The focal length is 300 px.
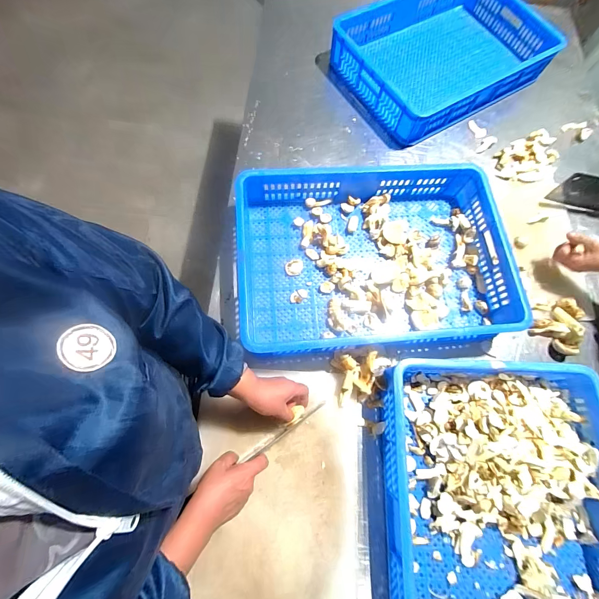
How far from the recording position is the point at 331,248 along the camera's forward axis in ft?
2.342

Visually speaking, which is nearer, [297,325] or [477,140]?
[297,325]

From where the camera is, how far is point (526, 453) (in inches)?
21.66

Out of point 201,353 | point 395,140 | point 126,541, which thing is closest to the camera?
point 126,541

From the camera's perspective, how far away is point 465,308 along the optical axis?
0.698 metres

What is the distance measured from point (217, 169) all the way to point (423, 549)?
1.840 metres

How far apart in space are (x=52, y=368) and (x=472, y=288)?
2.580 ft

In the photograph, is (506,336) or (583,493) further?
(506,336)

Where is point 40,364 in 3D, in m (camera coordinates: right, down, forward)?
(-0.146, 0.037, 0.168)

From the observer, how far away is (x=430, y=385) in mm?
633

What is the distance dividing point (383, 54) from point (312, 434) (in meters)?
1.192

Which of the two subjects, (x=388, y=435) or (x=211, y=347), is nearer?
(x=211, y=347)

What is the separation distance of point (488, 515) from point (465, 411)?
0.600ft

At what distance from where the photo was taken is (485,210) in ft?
2.358

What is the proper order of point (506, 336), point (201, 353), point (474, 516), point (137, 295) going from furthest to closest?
point (506, 336)
point (474, 516)
point (201, 353)
point (137, 295)

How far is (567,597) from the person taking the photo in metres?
0.513

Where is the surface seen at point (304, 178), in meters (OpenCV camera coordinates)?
(0.012, -0.283, 0.700)

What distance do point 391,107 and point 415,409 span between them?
798mm

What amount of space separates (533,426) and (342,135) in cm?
85.5

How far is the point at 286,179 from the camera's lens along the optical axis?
69.8 cm

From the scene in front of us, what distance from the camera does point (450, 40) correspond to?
102.5cm

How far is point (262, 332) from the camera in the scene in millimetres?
650

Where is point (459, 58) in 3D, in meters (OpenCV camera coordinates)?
(0.535, -0.802, 1.000)
